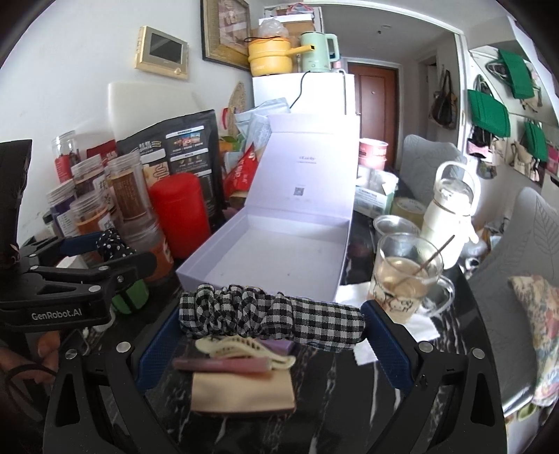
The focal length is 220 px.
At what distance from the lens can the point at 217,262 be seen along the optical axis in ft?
1.250

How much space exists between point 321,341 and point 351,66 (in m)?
4.049

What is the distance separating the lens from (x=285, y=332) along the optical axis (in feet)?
0.289

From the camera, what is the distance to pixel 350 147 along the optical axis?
1.410 ft

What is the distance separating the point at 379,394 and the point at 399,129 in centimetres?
385.9

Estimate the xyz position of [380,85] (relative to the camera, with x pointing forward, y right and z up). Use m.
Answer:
(2.625, 1.791, 2.578)

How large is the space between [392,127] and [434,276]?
12.824 feet

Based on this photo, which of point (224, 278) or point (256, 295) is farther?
point (224, 278)

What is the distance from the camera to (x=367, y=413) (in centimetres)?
15.6

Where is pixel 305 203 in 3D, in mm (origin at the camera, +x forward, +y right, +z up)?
(411, 60, 68)

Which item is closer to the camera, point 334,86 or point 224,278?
point 224,278

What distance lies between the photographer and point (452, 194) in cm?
25.2

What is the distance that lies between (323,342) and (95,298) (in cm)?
10.8

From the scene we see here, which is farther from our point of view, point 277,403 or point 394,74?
point 394,74

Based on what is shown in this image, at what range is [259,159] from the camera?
48.6cm

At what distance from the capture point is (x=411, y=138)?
2.288ft

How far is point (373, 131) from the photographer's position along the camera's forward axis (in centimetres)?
315.1
